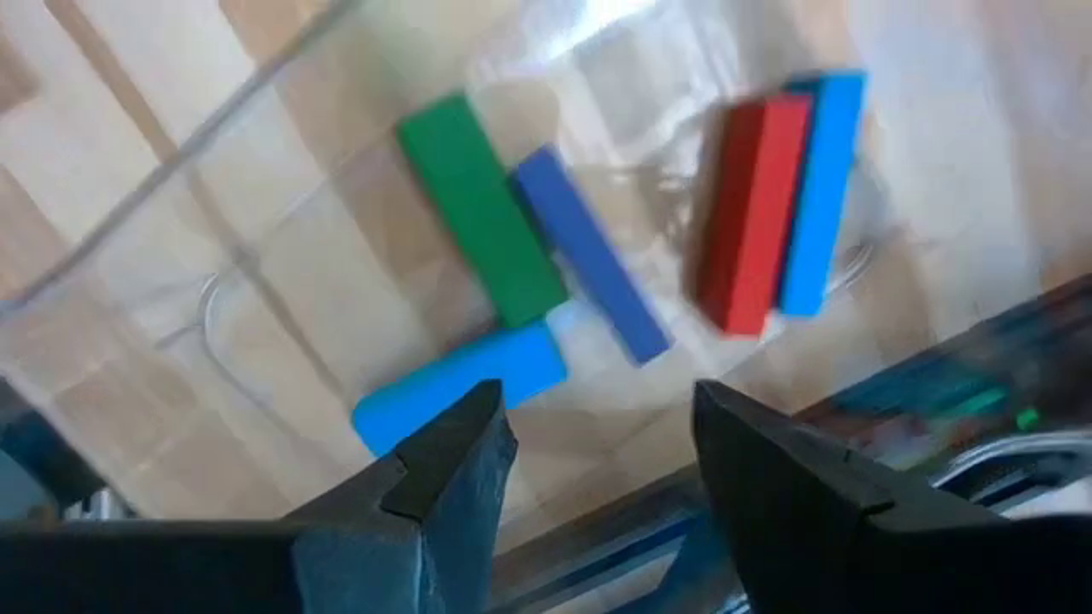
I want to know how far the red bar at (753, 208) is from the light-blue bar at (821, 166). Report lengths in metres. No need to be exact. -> 0.02
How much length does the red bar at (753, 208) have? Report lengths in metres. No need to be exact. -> 0.07
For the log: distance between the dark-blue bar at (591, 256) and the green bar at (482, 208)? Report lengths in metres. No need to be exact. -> 0.04
